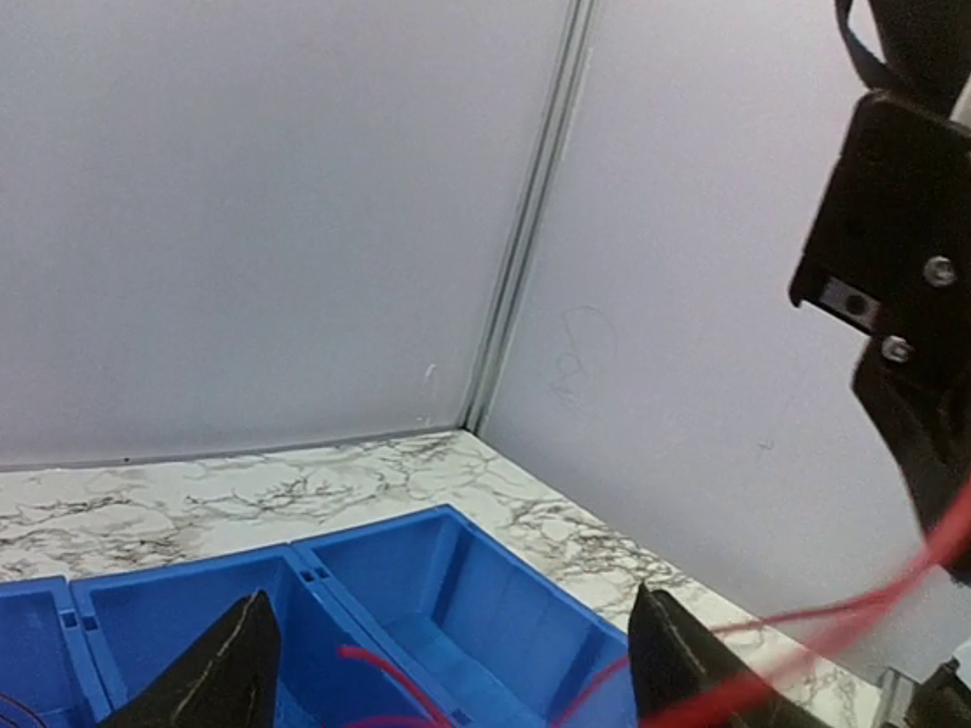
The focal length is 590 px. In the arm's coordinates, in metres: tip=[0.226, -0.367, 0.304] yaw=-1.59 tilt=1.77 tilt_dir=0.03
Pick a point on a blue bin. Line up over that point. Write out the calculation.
Blue bin: at (7, 639)
Where the gripper would land: below the image
Offset right in the image: about -0.202 m
Offset up in the image: about 0.109 m
Image right, in the arm's axes = (cos(yaw), sin(yaw)) = (cos(-1.59), sin(-1.59)) = (-0.019, -1.000)
Image up, in the arm's axes = (-sin(yaw), cos(yaw)) = (1.000, -0.019)
Move = offset right * image right + offset up * image up = -0.202 * (-0.019, -1.000) + 0.109 * (1.000, -0.019) = (0.113, 0.200) m
Target = tip + move = (0.226, -0.367) + (0.113, 0.200) = (0.339, -0.167) m
Distance to move = sqrt(0.113^2 + 0.200^2) = 0.230 m
Lined up before moving (within 0.02 m)? 0.230 >= 0.02, so no
